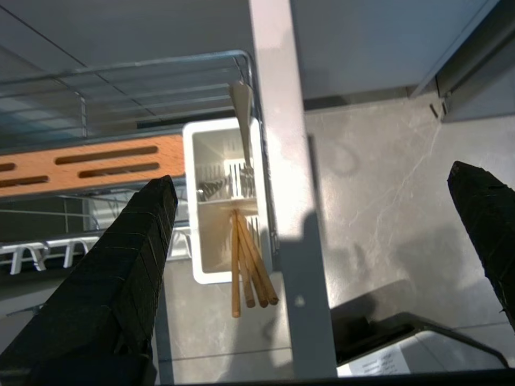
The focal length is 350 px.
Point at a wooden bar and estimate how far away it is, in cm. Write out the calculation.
Position in the image: (65, 171)
Opposite edges: (61, 148), (66, 189)
Apparent size = sqrt((66 - 61)^2 + (189 - 148)^2) = 41 px
Actual size ≈ 4.2 cm
Distance = focal length * actual size / apparent size = 350 * 4.2 / 41 = 35.9 cm
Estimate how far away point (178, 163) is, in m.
0.35
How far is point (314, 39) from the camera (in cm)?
56.4
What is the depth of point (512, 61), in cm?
56.1
